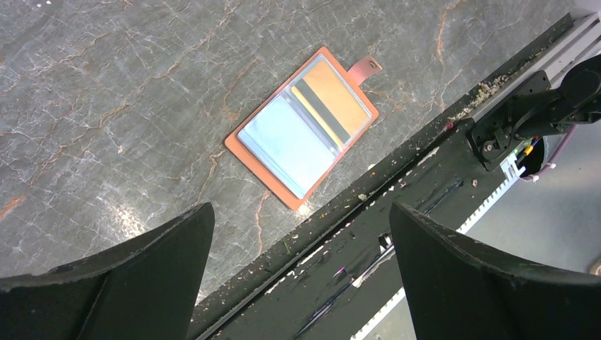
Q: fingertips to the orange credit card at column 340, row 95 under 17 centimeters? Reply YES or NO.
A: NO
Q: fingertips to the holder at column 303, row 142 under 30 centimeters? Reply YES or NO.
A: YES
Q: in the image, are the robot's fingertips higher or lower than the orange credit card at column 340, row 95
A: lower
